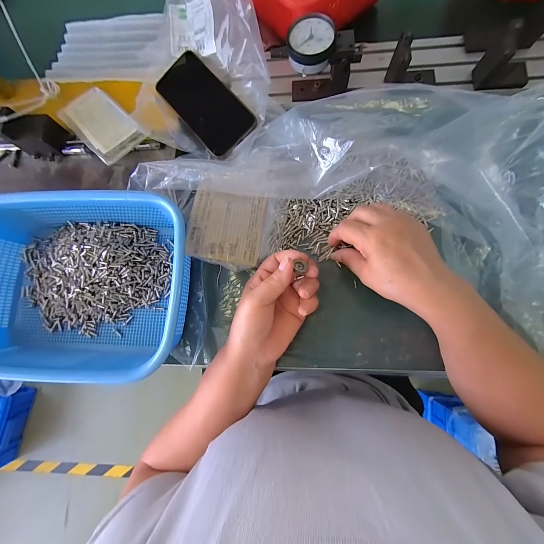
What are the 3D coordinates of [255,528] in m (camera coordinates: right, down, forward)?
(-0.010, 0.163, 0.155)

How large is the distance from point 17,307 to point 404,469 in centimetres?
49.6

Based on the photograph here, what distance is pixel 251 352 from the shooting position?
10.10 inches

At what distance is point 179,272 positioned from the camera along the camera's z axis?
26.2cm

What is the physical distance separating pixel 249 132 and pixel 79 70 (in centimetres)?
32.3

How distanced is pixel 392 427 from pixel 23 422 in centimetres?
154.7

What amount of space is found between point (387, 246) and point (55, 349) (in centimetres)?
42.3

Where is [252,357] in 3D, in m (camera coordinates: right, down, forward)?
(-0.021, 0.090, 0.260)

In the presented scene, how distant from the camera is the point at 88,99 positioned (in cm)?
36.2

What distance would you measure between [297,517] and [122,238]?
343 mm

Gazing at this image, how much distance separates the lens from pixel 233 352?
0.262 metres

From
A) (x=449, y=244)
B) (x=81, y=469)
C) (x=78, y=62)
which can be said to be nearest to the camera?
(x=449, y=244)

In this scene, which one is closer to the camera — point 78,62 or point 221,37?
point 221,37

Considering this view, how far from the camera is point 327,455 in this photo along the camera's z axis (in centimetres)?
19.6

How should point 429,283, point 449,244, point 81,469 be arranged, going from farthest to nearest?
point 81,469, point 449,244, point 429,283

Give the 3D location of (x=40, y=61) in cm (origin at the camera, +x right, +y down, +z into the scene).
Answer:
(-37.6, -34.1, 39.6)

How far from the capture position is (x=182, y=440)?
0.926 feet

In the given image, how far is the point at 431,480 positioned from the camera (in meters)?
0.170

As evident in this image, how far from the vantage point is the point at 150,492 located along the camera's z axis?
0.770 ft

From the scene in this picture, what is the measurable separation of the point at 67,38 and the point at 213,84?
12.38 inches

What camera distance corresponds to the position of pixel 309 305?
10.25 inches

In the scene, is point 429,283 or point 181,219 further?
point 181,219
